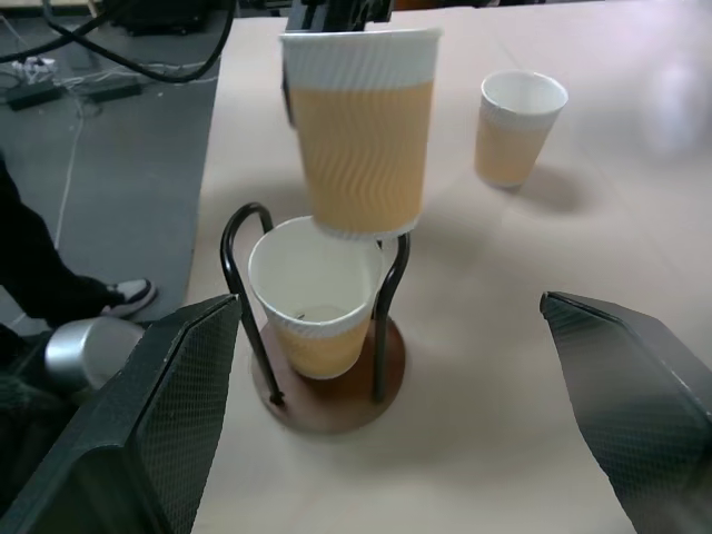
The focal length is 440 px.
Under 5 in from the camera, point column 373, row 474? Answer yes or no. No
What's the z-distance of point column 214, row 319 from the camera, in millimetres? 86 mm
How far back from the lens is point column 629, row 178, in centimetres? 41.4 cm
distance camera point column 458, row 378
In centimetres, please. 28.7 cm
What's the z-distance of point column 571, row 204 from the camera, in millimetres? 395 mm
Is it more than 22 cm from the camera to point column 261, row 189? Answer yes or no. Yes
